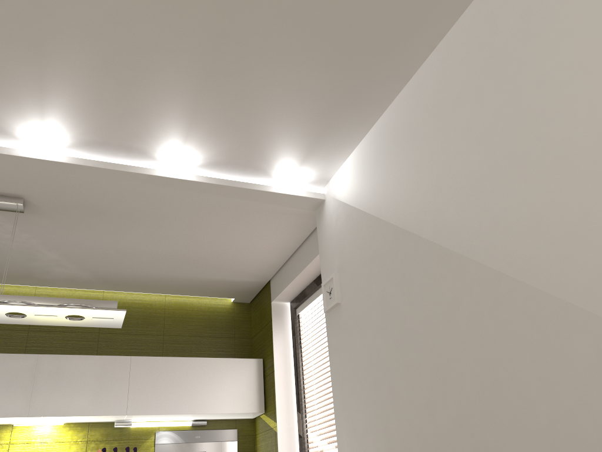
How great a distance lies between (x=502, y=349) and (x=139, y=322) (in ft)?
11.3

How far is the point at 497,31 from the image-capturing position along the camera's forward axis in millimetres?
1946

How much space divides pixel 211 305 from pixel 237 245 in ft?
3.95

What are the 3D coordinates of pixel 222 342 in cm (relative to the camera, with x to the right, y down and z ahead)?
(-70, 104, 465)

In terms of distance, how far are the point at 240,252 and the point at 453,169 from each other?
213 centimetres

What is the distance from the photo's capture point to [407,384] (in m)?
2.24

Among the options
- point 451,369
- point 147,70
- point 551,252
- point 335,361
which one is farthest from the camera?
point 335,361

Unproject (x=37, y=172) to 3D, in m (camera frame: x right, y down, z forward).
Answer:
(-1.41, -0.29, 2.80)

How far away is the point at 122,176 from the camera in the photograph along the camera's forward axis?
2895 millimetres

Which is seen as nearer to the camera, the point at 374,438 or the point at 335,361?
the point at 374,438

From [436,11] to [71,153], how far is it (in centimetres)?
198

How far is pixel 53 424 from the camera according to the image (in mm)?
3884

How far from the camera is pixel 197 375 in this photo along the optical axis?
13.5 ft

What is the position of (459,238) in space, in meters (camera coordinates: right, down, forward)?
(0.61, 0.05, 2.02)

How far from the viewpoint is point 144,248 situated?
3.71 metres

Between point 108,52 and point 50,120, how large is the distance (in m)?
0.59

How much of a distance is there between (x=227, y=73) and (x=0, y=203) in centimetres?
161

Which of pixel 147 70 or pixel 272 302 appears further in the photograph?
pixel 272 302

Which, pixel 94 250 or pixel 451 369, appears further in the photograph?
pixel 94 250

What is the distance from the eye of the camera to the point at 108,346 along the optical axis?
428cm

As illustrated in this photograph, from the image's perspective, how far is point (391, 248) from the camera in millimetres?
2481

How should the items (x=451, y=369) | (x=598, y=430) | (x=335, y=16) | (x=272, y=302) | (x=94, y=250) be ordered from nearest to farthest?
(x=598, y=430)
(x=451, y=369)
(x=335, y=16)
(x=94, y=250)
(x=272, y=302)

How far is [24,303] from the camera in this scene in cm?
277
